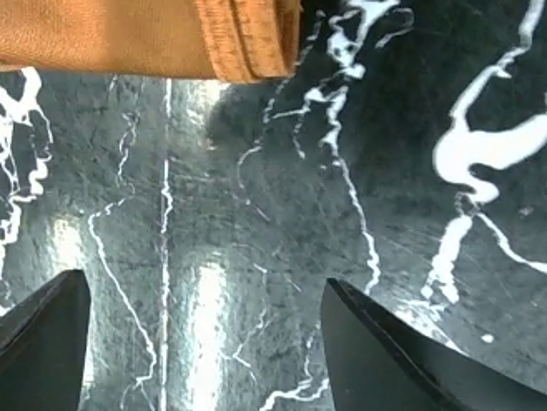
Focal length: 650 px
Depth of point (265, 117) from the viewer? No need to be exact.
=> 0.16 m
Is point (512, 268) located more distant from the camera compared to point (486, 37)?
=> Yes
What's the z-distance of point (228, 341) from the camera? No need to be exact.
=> 0.20 m
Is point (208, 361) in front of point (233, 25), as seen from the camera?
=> No
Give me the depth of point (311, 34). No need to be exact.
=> 0.15 m
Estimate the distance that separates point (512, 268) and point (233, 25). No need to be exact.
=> 0.09 m
